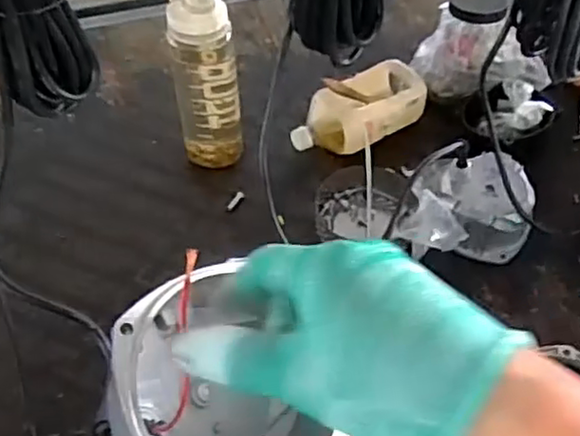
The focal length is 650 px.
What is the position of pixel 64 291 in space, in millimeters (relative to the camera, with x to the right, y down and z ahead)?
(-265, 87, 787)

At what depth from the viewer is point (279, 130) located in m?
1.007

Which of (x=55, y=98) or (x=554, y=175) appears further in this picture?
(x=554, y=175)

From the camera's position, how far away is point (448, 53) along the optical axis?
3.183ft

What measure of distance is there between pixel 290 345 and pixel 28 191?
0.692m

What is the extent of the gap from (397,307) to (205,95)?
66.0 centimetres

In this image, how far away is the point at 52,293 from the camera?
2.566 feet

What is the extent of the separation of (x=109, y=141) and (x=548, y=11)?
2.063 ft

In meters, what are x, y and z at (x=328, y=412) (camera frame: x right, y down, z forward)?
(0.015, 0.077, 0.253)

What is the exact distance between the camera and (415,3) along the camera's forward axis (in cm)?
125.5

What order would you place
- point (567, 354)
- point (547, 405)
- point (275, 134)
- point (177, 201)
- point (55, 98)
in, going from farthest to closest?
point (275, 134) → point (177, 201) → point (55, 98) → point (567, 354) → point (547, 405)

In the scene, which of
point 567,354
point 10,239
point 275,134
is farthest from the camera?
point 275,134

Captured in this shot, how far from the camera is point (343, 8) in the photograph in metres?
0.522

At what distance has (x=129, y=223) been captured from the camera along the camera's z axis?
869mm

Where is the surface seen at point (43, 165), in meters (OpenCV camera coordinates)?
(-0.326, -0.068, 0.896)

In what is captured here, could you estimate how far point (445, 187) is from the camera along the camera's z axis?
2.705 ft

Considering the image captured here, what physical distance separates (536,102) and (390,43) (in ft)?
1.261

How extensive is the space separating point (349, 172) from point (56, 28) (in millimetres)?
555

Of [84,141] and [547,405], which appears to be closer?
[547,405]

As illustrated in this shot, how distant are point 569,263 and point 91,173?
64.9 centimetres

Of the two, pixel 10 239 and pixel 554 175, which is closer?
pixel 10 239

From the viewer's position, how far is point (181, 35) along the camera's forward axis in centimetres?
79.4

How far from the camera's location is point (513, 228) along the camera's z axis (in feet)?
2.604
